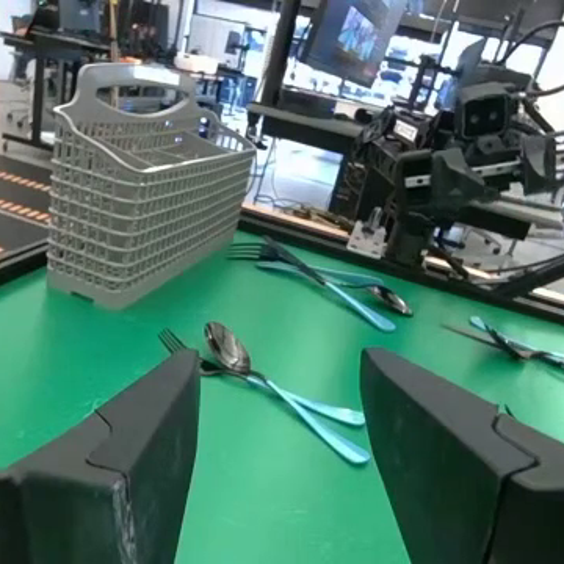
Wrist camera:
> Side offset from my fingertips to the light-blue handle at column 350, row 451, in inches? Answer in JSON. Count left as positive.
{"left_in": -2.6}
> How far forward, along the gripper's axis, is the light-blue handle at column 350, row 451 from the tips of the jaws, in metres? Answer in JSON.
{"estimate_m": 0.194}
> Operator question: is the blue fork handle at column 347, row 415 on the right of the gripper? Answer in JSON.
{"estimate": true}
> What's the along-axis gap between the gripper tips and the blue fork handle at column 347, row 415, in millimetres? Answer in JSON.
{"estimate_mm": 235}
